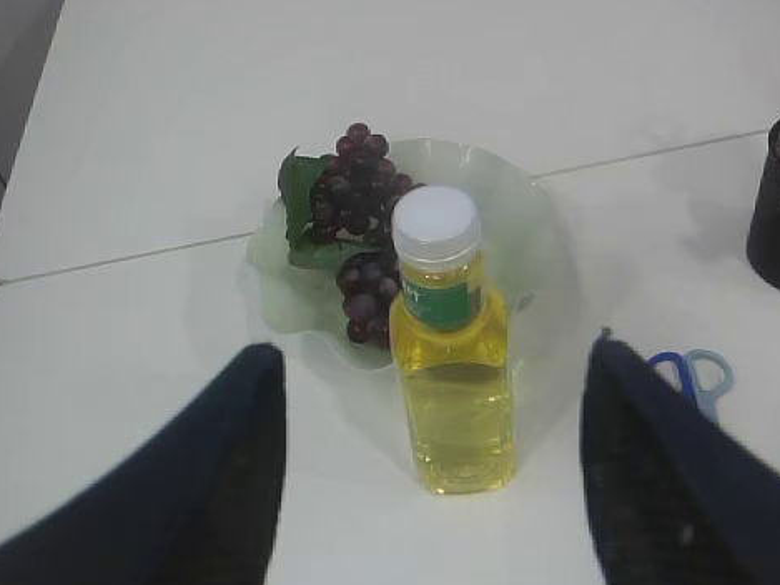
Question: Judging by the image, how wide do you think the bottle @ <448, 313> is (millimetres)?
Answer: About 58 millimetres.

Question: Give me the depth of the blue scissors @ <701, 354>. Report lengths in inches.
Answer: About 21.0 inches.

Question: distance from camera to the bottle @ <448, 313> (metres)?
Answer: About 0.387 metres.

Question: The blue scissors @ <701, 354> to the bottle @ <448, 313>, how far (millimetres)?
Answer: About 230 millimetres.

